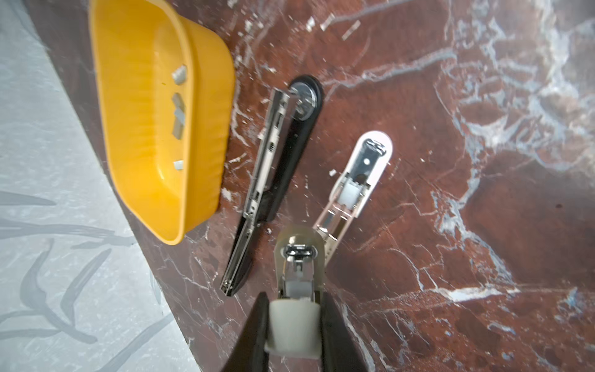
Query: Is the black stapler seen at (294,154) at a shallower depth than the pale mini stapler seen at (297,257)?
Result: No.
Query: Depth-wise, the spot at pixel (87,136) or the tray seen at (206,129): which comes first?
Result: the tray seen at (206,129)
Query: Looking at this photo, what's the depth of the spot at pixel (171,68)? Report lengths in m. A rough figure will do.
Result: The depth is 0.27 m.
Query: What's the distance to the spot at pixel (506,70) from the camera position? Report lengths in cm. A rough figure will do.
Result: Depth: 12 cm.
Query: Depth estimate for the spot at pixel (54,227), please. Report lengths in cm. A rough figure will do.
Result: Its depth is about 43 cm.
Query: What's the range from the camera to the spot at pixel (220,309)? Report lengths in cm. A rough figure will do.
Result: It's 38 cm away.
